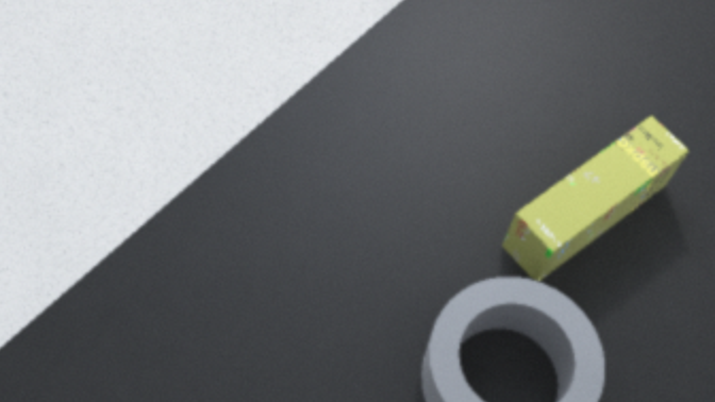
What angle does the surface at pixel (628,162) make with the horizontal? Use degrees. about 0°
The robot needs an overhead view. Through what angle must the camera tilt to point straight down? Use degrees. about 28°
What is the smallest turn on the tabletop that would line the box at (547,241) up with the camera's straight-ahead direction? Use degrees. about 47°
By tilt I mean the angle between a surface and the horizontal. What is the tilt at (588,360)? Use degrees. about 0°
